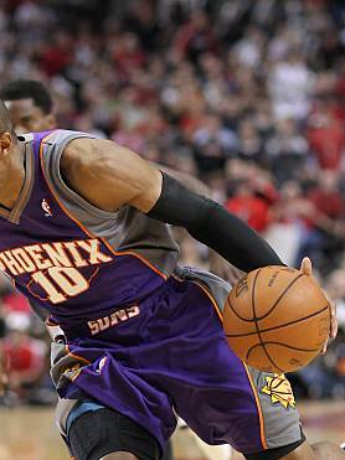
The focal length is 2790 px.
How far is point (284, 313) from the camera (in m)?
7.844
